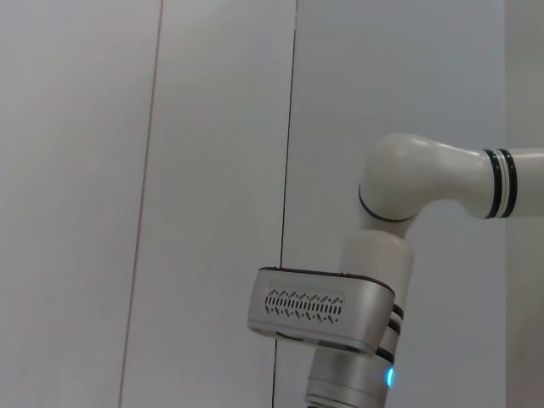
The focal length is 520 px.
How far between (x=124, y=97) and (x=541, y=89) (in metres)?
1.455

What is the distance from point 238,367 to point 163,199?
12.36 inches

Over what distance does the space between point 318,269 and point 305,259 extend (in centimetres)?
3.0

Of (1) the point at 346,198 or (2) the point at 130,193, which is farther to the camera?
(1) the point at 346,198

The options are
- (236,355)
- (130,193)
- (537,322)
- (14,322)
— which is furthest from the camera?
(537,322)

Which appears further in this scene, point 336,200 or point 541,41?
point 541,41

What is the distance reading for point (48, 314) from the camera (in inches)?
20.50

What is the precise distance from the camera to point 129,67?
625mm

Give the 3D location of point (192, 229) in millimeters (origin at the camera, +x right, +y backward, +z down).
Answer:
(-103, -723, 32)

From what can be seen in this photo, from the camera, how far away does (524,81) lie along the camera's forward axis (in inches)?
64.55

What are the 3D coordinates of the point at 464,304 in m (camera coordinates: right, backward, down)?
(0.319, -0.840, 0.158)

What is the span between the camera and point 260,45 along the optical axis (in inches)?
35.61

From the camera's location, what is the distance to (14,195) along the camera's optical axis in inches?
19.33

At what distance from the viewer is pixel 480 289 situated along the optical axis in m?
0.837

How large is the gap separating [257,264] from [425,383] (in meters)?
0.329

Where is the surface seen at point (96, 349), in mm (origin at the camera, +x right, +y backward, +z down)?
(-186, -571, 157)

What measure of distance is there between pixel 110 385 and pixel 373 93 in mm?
665

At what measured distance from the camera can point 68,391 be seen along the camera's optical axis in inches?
21.18

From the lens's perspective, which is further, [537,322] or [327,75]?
[537,322]

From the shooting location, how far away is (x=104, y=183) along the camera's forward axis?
0.586 m

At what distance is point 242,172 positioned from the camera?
0.845m

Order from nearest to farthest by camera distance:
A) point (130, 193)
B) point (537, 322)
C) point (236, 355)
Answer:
point (130, 193), point (236, 355), point (537, 322)

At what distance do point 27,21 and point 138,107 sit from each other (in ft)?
0.527
